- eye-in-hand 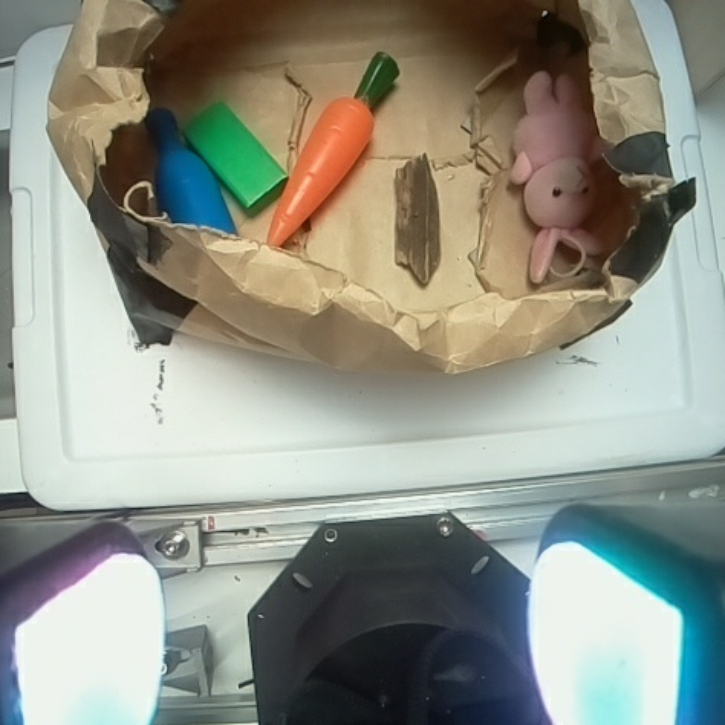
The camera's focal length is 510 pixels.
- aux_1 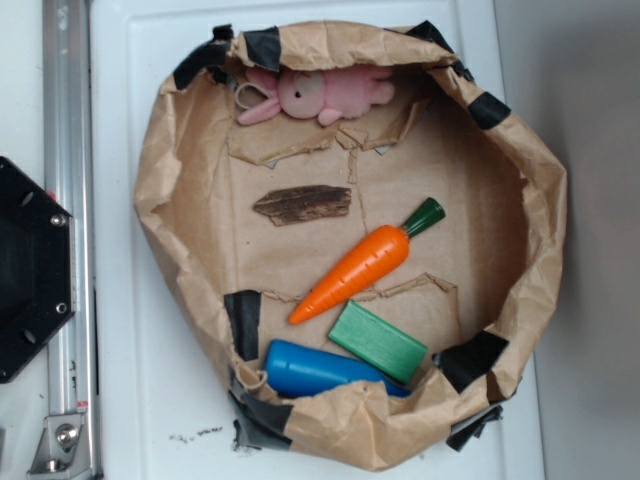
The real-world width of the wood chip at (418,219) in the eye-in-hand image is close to 2.6 cm.
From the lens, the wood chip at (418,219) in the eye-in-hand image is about 29.1 cm away.
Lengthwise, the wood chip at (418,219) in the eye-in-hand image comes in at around 7.4 cm.
